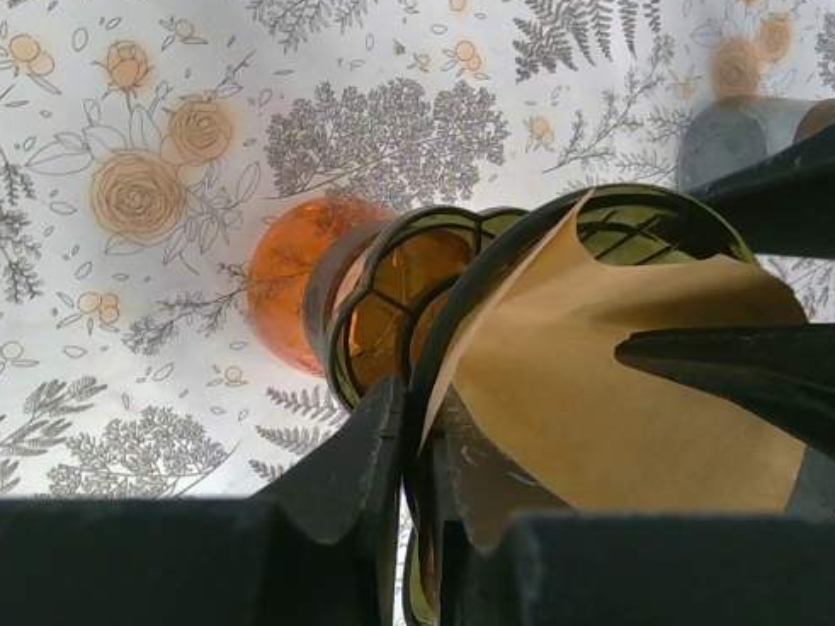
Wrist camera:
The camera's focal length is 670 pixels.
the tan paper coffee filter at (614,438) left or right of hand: right
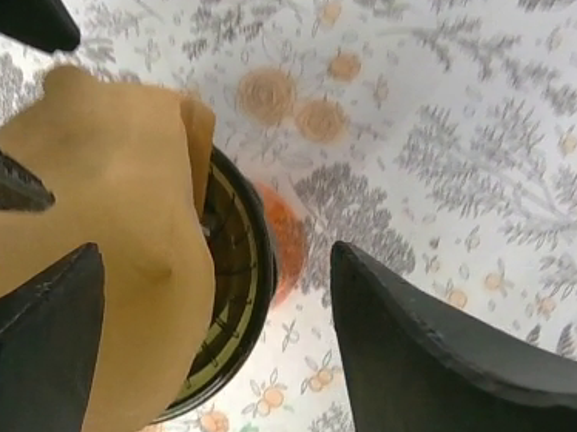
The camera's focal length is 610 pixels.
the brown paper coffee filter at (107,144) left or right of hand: left
